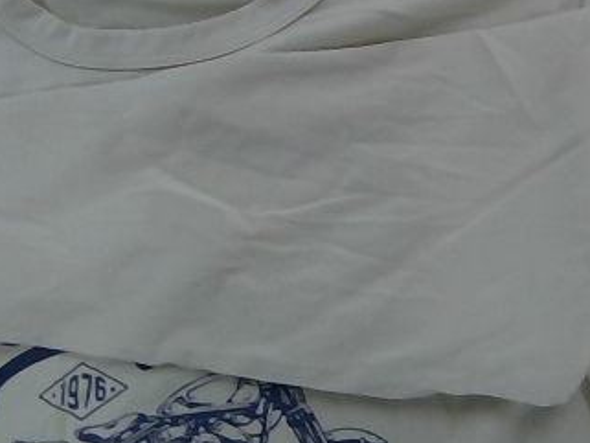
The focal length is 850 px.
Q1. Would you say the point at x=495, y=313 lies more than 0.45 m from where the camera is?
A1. No.

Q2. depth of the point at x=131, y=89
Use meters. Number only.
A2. 0.360

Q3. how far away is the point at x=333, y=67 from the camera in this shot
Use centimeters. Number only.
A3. 34.2

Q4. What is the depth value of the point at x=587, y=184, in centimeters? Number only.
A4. 31.0

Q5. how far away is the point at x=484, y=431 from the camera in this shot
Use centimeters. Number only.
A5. 32.0

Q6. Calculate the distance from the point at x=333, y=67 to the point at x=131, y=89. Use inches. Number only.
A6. 3.5

